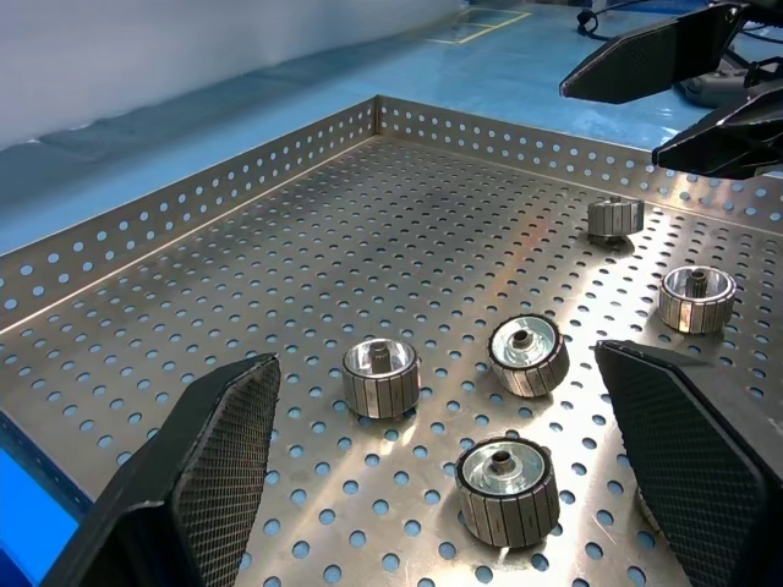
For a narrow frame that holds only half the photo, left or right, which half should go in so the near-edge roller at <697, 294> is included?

right

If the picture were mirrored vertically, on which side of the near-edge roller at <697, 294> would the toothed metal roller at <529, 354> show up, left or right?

left

